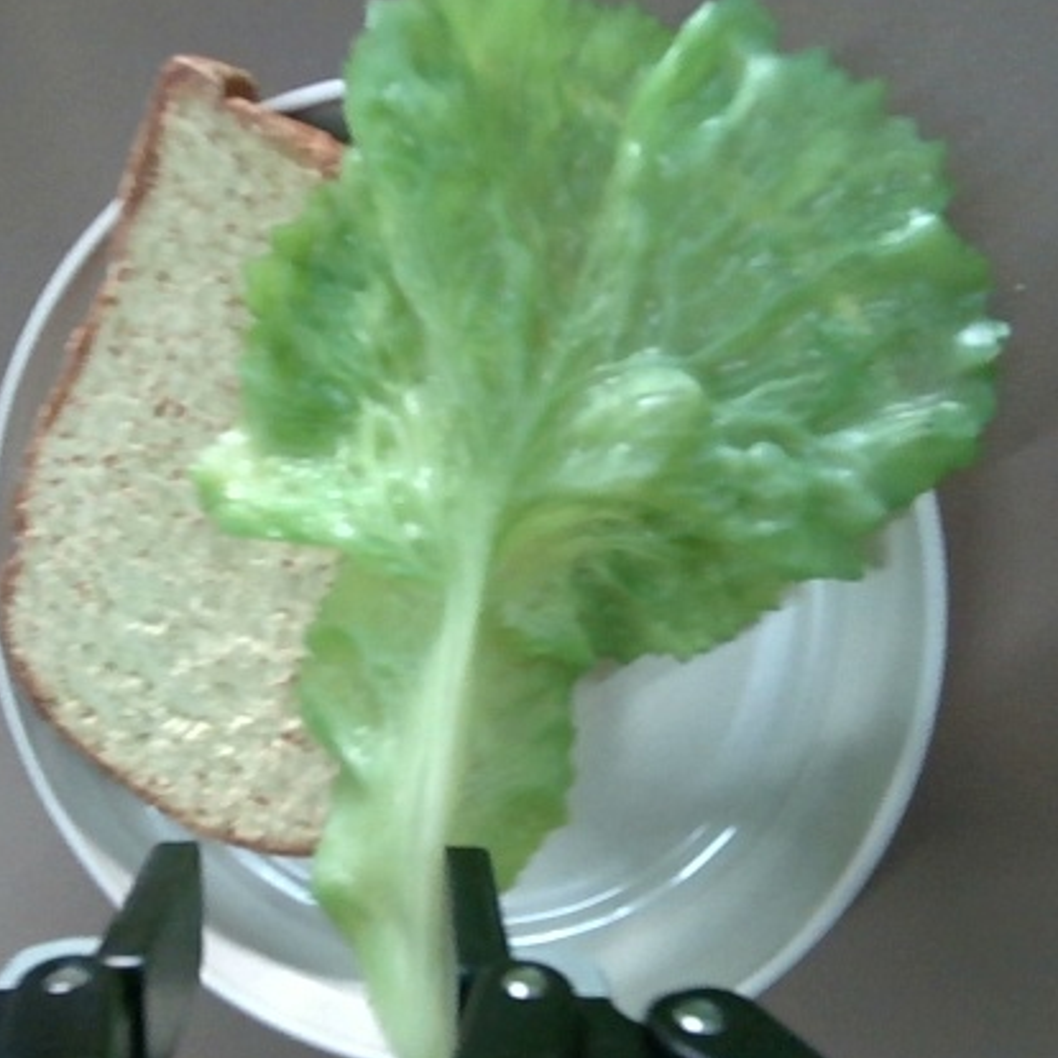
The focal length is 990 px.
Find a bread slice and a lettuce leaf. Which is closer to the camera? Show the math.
Bread slice: at (141, 540), depth: about 20.4 cm
Lettuce leaf: at (642, 412), depth: about 15.5 cm
Comparison: 15.5 < 20.4
Closer: lettuce leaf
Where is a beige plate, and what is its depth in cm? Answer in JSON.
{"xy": [796, 796], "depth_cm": 18.0}
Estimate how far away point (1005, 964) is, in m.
0.188
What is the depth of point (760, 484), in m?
0.157
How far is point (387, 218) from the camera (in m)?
0.151
